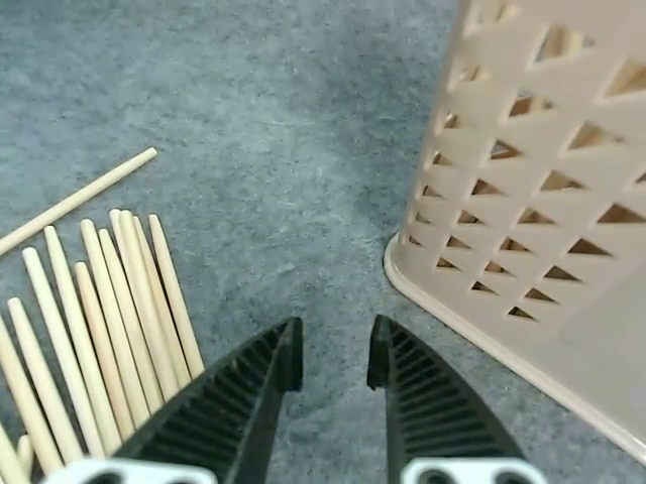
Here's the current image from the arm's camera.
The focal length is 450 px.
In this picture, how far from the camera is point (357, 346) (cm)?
Approx. 18.7 centimeters
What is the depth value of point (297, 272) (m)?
Approx. 0.204 meters
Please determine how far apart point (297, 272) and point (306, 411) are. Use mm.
Approx. 60 millimeters
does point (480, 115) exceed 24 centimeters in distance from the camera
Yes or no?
No
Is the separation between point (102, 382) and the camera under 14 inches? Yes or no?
Yes
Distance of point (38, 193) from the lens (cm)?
Approx. 21.8 centimeters
